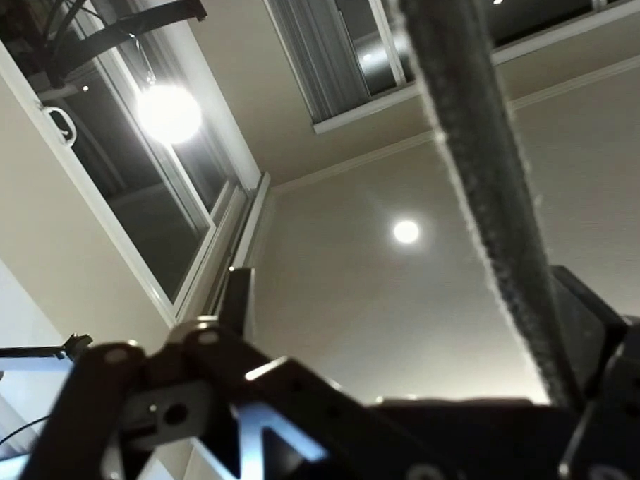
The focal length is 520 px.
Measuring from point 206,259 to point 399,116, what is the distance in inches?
79.76

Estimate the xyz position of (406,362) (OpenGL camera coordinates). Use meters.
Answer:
(0.358, -0.512, -2.180)

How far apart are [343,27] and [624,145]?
2042mm

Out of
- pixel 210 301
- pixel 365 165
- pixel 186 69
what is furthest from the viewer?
pixel 365 165

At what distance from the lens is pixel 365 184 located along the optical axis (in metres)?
3.820

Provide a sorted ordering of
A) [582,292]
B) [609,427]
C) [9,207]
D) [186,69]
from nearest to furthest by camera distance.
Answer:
[609,427] → [582,292] → [9,207] → [186,69]

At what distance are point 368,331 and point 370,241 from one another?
81.5 centimetres

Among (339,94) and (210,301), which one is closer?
(210,301)

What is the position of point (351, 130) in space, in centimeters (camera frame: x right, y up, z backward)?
(25.2, 88.3, -416.7)

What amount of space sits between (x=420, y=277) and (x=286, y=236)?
3.922ft

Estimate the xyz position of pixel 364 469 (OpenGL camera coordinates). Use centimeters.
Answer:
(0.6, -3.1, -7.1)

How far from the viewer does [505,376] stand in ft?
6.378

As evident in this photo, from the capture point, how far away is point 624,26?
370.2 centimetres

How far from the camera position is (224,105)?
3615 mm

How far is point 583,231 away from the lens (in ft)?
8.287

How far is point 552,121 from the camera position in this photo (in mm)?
3567

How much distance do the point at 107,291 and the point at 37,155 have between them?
1.784 ft

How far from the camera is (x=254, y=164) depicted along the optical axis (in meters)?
3.918

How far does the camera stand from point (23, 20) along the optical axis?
128.7cm

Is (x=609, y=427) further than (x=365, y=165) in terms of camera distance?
No

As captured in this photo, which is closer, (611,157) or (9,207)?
(9,207)

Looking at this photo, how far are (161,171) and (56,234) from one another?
1.181 m

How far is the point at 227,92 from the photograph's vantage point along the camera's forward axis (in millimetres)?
3938
